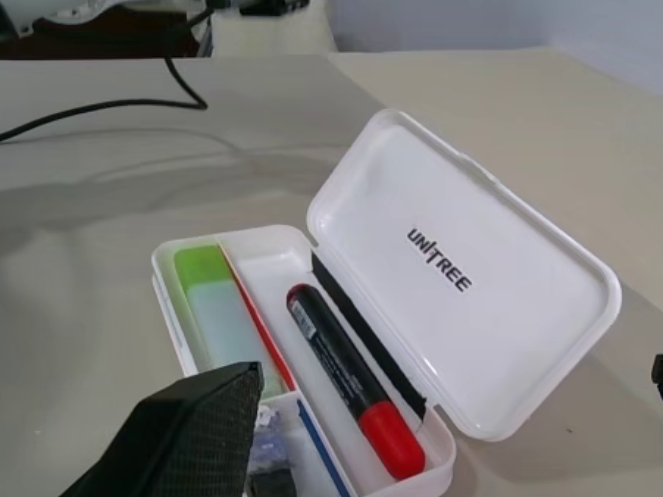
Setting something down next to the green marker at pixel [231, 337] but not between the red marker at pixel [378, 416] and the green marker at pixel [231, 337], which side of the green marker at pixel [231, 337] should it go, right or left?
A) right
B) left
B
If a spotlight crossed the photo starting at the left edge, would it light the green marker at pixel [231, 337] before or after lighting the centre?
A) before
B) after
A
